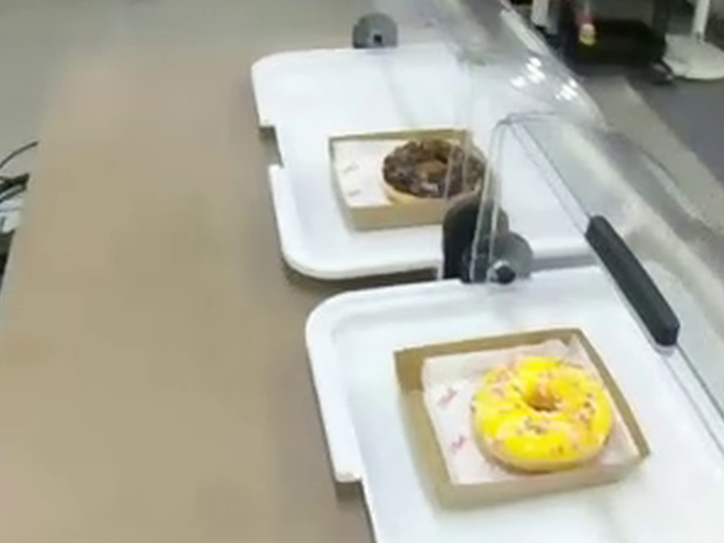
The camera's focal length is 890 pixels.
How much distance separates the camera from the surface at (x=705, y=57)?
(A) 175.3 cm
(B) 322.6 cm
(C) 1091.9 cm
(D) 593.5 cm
(B)
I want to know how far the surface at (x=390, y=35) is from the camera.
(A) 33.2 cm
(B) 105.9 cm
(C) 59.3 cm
(B)
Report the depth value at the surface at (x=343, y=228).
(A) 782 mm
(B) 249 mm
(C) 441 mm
(A)
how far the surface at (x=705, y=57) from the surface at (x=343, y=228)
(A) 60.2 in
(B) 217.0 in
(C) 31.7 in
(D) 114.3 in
(D)
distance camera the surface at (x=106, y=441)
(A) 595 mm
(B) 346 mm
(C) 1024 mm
(A)
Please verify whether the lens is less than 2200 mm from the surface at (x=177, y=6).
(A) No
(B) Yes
(A)
